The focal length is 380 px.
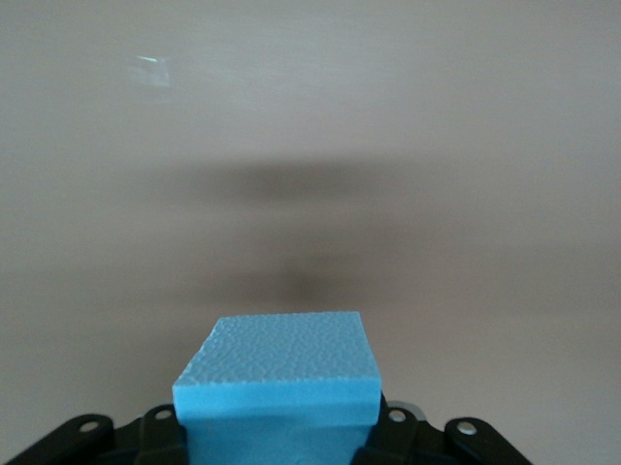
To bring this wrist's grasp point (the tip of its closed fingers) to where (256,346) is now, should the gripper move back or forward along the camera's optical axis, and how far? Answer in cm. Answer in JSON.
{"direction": "back", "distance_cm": 2.8}

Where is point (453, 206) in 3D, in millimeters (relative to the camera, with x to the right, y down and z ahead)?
(113, -24, 302)

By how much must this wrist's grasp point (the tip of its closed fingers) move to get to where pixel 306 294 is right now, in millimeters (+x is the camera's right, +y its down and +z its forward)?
(4, -13, 155)

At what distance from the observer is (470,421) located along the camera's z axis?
10.6cm

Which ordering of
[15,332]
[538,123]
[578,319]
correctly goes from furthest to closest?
[578,319] > [15,332] > [538,123]

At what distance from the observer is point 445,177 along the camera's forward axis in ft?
0.966

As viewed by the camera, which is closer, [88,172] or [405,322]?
[88,172]

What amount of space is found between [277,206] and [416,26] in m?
0.162

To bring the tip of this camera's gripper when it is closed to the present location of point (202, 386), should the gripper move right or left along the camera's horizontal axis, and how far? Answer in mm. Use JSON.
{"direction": "left", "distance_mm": 22}

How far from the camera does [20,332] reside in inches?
12.42

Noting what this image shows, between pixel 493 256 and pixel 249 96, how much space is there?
0.772 ft

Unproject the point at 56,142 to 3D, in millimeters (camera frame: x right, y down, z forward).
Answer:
(-187, -68, 271)

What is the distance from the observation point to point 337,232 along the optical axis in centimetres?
30.3

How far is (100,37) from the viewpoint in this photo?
25.2 centimetres

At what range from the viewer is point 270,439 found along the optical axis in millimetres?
111

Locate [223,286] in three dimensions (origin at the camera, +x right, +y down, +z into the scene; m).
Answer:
(-0.075, 0.041, 0.312)

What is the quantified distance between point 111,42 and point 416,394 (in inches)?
15.09

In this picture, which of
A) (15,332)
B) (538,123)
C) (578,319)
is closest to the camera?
(538,123)

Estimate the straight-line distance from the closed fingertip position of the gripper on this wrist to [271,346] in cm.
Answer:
3.7

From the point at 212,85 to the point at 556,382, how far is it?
407 mm

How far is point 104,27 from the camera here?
0.822 feet

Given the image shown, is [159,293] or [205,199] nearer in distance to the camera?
[205,199]

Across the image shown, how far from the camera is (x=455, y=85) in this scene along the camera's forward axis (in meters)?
0.274

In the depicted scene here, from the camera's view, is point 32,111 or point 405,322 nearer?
point 32,111

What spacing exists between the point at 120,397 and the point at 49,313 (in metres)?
0.098

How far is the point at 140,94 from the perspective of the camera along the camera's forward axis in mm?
264

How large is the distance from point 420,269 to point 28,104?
32.0 centimetres
